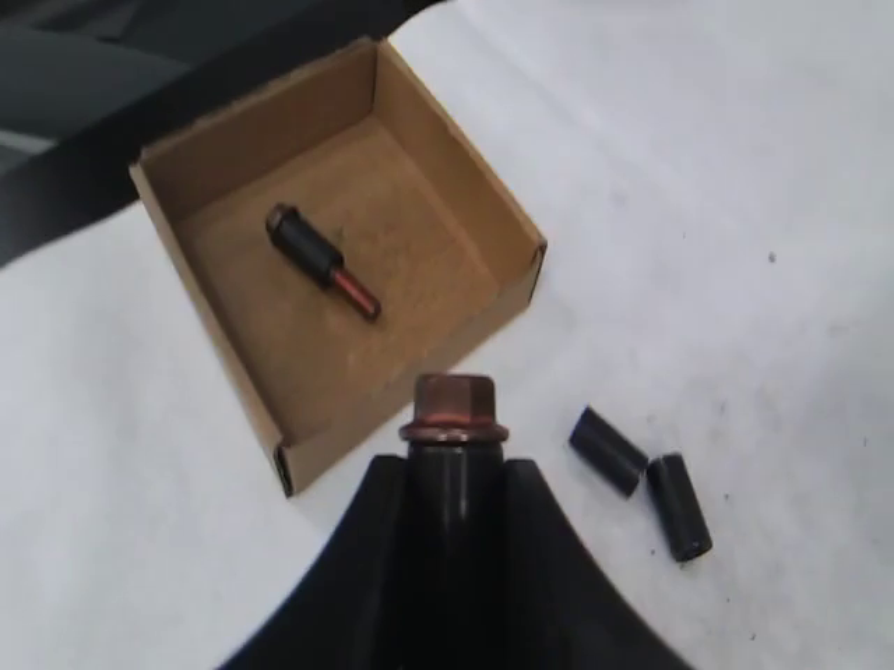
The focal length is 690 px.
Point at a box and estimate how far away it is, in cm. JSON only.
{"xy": [345, 138], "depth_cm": 38.5}
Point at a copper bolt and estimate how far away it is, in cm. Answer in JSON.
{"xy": [454, 405], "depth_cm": 11.5}
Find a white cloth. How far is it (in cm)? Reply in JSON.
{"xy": [685, 143], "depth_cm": 41.4}
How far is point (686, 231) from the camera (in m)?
0.379
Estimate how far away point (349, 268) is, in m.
0.344
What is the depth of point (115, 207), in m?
0.357
